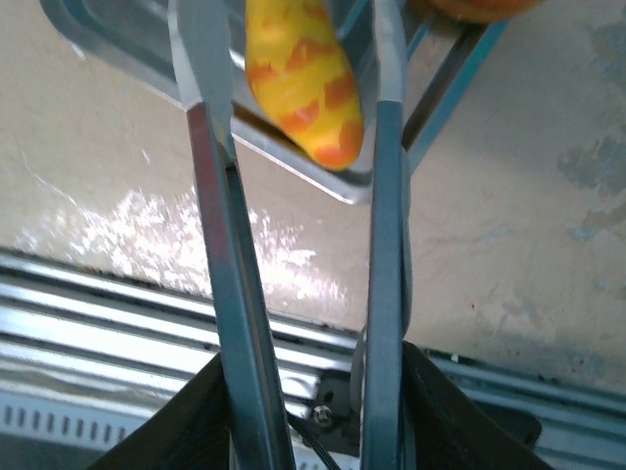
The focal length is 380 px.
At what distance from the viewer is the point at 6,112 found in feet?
0.81

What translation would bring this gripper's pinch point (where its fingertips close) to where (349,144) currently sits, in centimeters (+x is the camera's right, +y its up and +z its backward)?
(2.1, 8.7, -13.9)

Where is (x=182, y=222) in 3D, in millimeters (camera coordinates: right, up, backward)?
(-93, 7, -273)

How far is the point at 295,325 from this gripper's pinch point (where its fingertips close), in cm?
20.9

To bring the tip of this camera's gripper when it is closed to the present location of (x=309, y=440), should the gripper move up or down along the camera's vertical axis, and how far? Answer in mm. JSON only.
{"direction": "down", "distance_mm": 138}

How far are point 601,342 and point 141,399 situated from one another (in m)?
0.38

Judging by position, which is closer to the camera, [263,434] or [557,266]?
[263,434]

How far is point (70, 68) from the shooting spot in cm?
24.3

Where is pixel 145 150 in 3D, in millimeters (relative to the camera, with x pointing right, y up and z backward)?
(-114, 56, -259)

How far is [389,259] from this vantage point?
86 mm

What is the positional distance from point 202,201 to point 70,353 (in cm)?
27.7

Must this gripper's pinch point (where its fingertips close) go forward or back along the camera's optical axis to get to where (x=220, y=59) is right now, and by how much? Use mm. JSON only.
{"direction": "forward", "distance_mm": 20}

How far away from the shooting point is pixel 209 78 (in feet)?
0.35

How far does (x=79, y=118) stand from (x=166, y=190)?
7.1 centimetres

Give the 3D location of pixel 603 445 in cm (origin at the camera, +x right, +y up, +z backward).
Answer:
(26.3, -19.2, -34.4)

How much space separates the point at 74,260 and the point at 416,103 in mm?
266

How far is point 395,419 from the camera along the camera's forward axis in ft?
0.24

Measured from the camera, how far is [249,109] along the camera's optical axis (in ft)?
0.84

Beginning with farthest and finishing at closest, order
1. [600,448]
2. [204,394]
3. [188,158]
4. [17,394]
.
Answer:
[600,448] → [17,394] → [188,158] → [204,394]

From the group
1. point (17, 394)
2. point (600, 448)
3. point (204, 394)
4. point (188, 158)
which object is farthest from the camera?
point (600, 448)

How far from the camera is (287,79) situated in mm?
215

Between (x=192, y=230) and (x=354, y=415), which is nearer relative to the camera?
(x=192, y=230)

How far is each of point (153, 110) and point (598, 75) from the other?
30.6 centimetres

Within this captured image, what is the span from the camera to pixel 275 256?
28.3cm

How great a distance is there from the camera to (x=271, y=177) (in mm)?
268

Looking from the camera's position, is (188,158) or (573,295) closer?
(188,158)

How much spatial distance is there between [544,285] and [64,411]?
1.301ft
